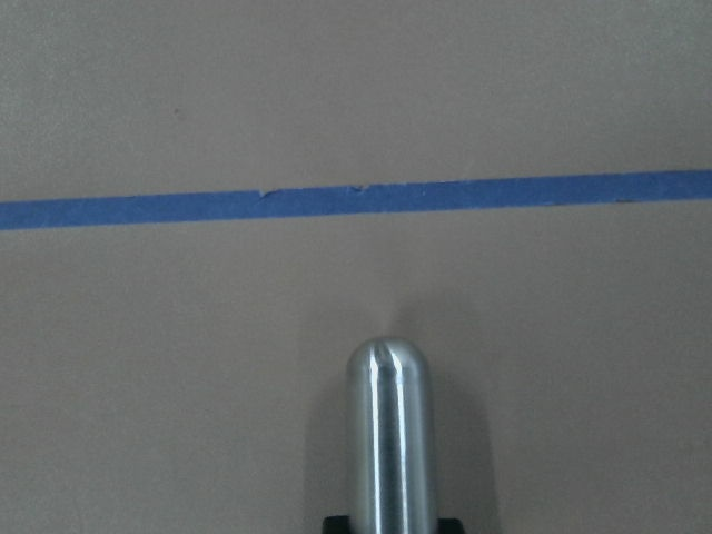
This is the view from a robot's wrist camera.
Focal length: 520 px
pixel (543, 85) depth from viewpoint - 0.17 m
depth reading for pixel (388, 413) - 0.14 m
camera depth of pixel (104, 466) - 0.17 m
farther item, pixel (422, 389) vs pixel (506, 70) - Pixel (506, 70)
